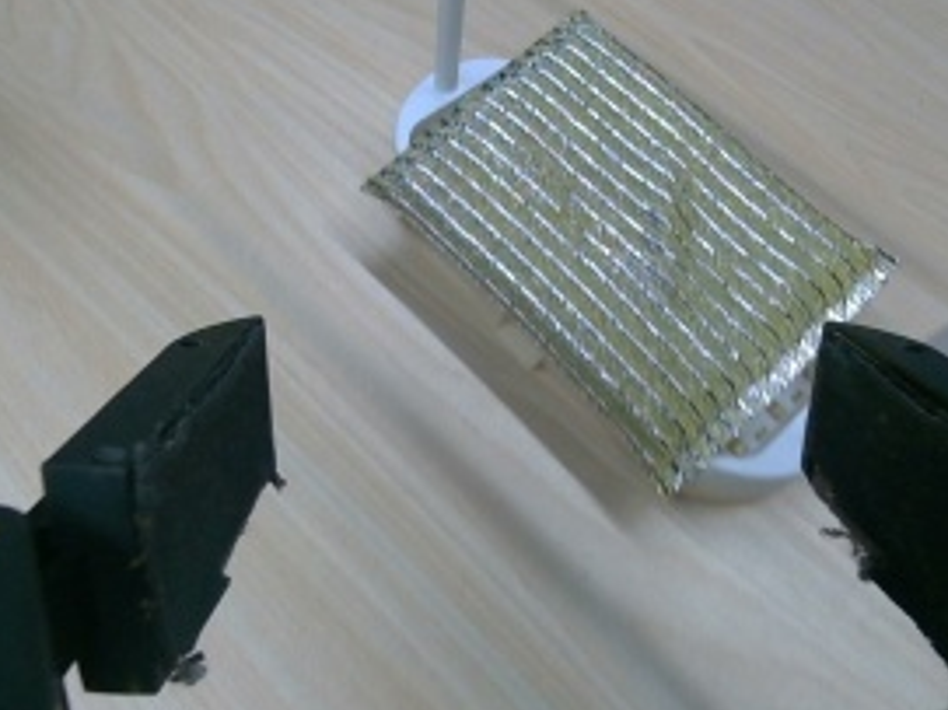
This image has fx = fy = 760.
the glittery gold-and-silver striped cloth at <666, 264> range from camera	0.21 metres
